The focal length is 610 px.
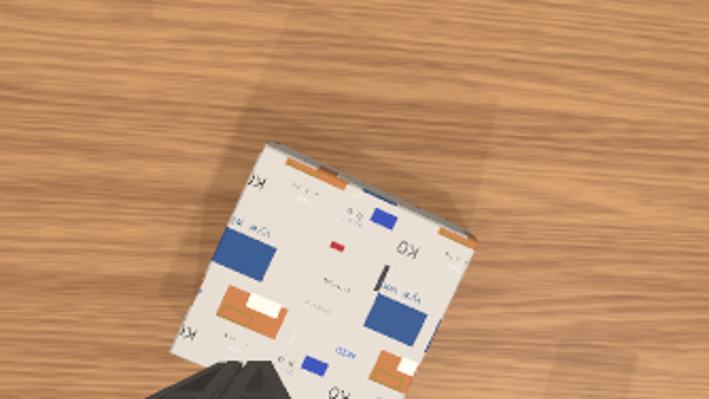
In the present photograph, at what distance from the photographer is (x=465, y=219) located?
0.237 metres

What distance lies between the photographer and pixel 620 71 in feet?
0.746

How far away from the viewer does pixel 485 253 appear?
0.239 meters

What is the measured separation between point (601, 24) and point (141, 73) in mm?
176

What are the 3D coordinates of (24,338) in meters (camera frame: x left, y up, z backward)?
(0.123, -0.053, -0.251)

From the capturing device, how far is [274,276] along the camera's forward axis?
218 mm

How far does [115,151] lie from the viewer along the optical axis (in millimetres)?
240

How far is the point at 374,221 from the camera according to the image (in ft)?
0.702

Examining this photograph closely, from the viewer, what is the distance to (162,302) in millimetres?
247

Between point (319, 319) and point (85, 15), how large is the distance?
13.9cm

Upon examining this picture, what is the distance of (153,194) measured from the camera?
0.242 meters

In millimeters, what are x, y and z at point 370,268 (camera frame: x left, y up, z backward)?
(-6, -24, -216)
